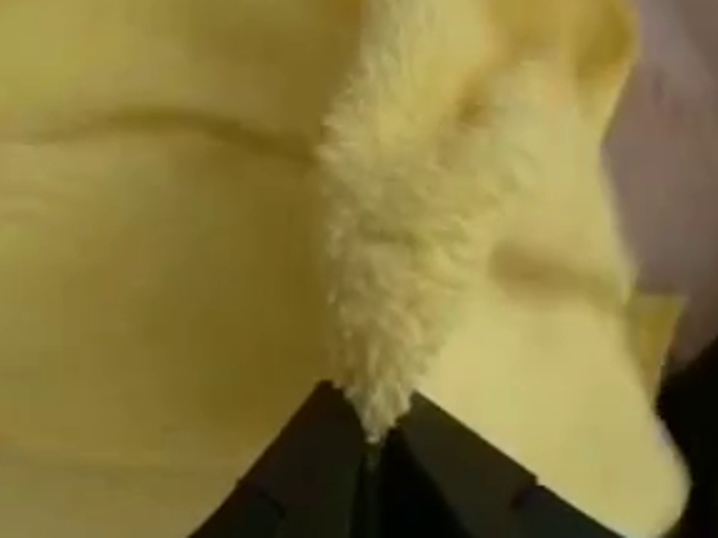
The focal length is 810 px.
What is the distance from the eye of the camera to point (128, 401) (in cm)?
18.6

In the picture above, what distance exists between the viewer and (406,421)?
0.296 ft

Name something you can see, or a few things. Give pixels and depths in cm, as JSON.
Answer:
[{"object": "yellow towel", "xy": [106, 301], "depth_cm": 18.2}]

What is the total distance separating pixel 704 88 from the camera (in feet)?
0.739

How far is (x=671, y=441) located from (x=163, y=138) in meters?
0.154

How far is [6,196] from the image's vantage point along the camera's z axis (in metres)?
0.174

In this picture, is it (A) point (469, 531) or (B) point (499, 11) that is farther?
(B) point (499, 11)

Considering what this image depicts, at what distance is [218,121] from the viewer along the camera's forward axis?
0.599ft

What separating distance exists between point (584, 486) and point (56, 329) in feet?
0.424

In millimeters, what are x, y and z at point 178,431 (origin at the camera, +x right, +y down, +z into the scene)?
(-43, 38, 188)

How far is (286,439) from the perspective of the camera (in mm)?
84

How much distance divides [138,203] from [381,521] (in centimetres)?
11.2

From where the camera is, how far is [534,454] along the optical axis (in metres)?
0.191

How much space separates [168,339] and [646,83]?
0.457ft

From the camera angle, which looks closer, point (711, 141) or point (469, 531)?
point (469, 531)

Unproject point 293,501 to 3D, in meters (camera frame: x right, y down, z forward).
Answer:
(-0.006, 0.020, 0.070)

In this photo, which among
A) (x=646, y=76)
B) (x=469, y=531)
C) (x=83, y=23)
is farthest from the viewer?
(x=646, y=76)

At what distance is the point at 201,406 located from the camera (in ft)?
0.617
